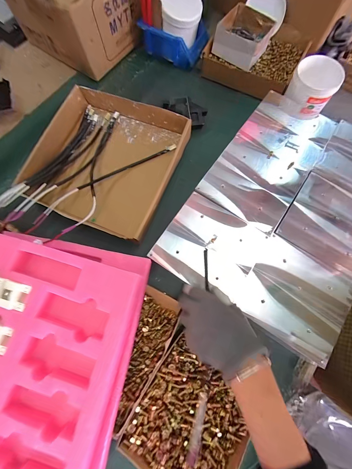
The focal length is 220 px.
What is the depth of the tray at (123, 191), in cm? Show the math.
Opposite edges: (130, 100), (72, 220)
True span ~ 27.0 cm
Span in pixels = sqrt((130 - 72)**2 + (220 - 100)**2) = 133 px
Distance = focal length * true span / span in pixels = 220 * 27.0 / 133 = 44.7 cm
